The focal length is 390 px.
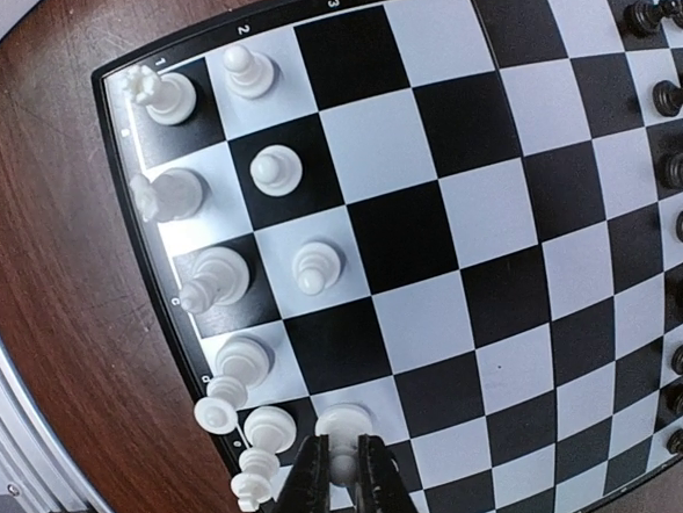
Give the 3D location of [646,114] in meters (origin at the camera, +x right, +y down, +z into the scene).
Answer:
(0.125, -0.057, 0.120)

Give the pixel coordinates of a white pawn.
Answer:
(346, 424)

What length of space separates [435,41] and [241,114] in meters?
0.07

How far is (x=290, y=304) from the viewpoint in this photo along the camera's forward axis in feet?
0.43

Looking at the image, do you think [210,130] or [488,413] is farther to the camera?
[488,413]

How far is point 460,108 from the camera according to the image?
121 mm

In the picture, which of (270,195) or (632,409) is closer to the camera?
(270,195)

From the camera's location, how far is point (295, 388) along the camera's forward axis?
0.14m

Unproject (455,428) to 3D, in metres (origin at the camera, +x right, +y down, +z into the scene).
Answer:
(0.045, 0.069, 0.143)

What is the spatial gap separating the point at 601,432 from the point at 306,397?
141 millimetres

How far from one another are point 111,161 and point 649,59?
21.9 centimetres

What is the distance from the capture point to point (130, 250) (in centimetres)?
14.5

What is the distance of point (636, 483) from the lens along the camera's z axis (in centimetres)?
15.9

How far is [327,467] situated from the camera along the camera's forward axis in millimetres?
81

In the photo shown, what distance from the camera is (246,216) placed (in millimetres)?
126

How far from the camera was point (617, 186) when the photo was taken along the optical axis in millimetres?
126
